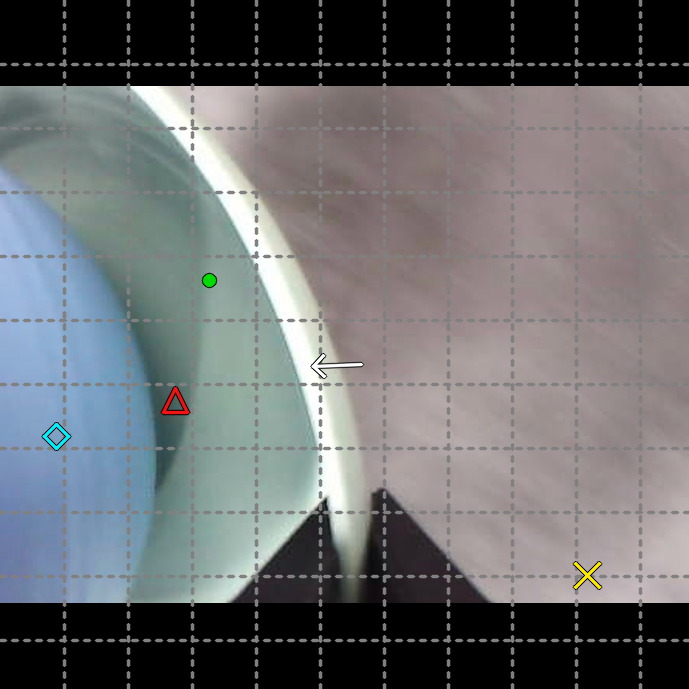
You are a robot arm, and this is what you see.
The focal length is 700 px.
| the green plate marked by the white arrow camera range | 109 mm |
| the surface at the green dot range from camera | 144 mm |
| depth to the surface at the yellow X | 199 mm |
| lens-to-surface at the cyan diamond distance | 142 mm |
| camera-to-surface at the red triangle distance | 172 mm |
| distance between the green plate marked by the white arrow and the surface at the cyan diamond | 64 mm |
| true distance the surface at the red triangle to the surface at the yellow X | 125 mm |
